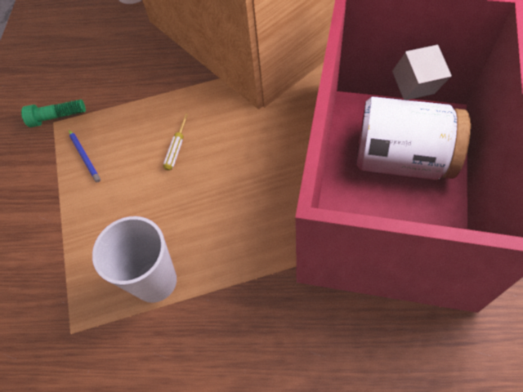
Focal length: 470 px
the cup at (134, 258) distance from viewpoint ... 538 mm.
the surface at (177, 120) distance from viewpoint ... 670 mm.
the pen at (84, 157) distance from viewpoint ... 640 mm.
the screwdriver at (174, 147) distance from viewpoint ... 630 mm.
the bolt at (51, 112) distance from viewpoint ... 664 mm.
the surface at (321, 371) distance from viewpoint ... 494 mm.
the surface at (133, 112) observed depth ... 683 mm.
